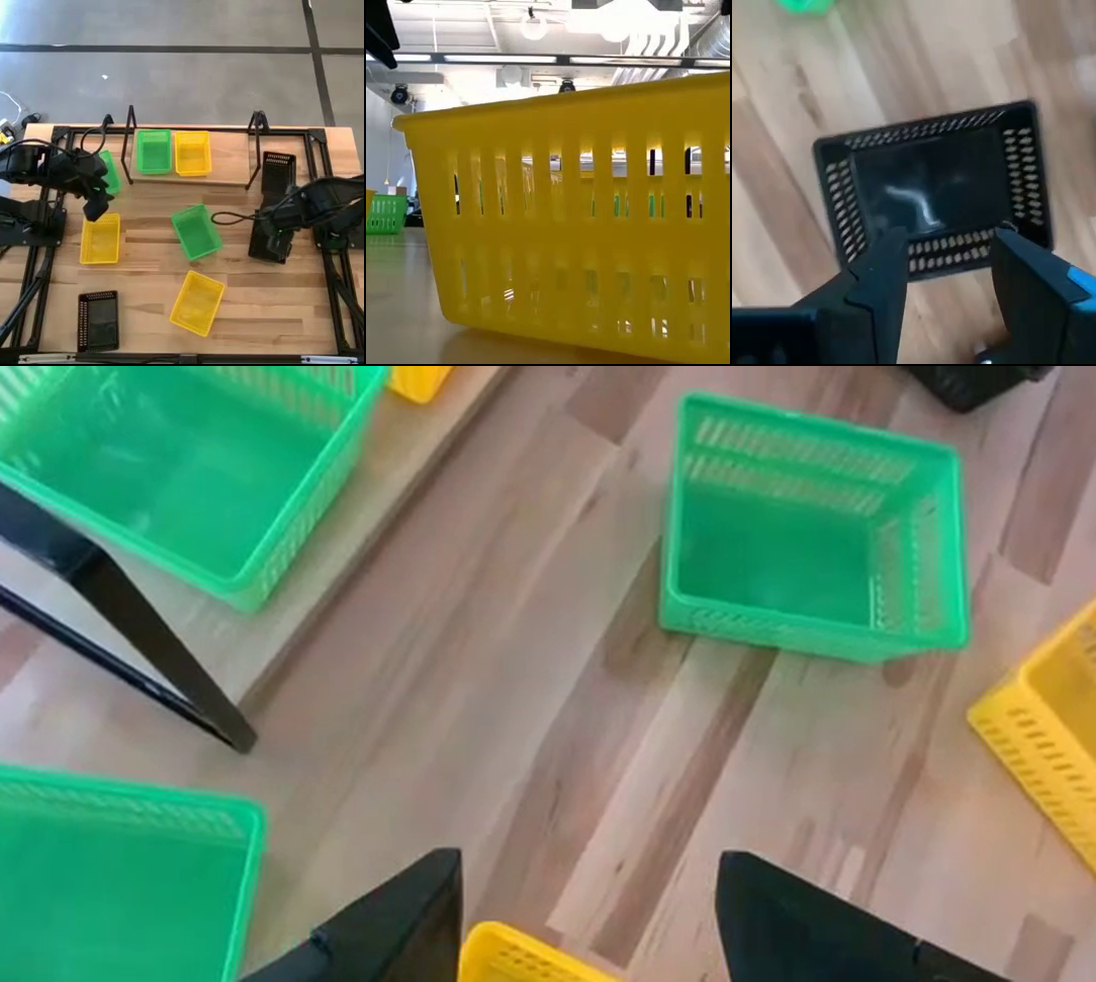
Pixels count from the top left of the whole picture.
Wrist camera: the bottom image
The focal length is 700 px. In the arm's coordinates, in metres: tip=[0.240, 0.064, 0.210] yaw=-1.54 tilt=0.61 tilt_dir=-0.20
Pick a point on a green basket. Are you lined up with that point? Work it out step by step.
Green basket: pixel (38, 888)
Spot straight below the gripper: (498, 917)
Gap right in the image ≈ -0.193 m
Gap up in the image ≈ 0.012 m
Image right, in the arm's axes = (cos(yaw), sin(yaw)) = (cos(-1.54), sin(-1.54)) = (0.031, -1.000)
Image up, in the arm's axes = (-sin(yaw), cos(yaw)) = (1.000, 0.031)
Move = gap right × image right + gap up × image up = -0.193 × (0.031, -1.000) + 0.012 × (1.000, 0.031) = (0.006, 0.193) m
New position = tip + move = (0.240, 0.064) + (0.006, 0.193) = (0.246, 0.257) m
Distance to move = √(0.006² + 0.193²) = 0.193 m
Lined up (within 0.02 m)? 0.193 ≥ 0.02, so no
